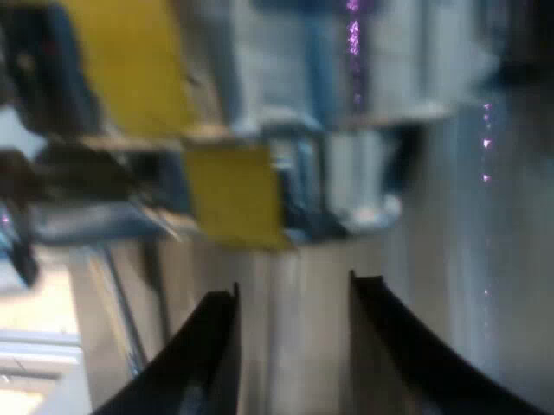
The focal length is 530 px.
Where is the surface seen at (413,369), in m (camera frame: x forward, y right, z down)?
(0.078, 0.019, 0.022)

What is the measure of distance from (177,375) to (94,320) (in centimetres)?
13.4

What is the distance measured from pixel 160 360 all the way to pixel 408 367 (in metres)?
0.037

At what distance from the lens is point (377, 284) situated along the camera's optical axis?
0.109 m

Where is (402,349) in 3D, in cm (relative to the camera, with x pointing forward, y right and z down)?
(8.4, 1.9, 2.1)

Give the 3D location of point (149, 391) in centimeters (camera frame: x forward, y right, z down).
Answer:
(7.3, -1.9, 2.4)

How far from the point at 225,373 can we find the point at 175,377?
0.015 m

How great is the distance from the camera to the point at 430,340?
0.283ft

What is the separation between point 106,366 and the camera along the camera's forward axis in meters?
0.205

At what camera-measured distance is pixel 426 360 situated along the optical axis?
80 mm

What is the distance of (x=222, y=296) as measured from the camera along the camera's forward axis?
4.05 inches

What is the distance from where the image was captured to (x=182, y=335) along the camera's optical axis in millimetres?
88

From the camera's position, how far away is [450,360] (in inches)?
3.15

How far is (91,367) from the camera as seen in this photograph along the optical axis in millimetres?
208

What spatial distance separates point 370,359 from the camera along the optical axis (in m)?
0.097
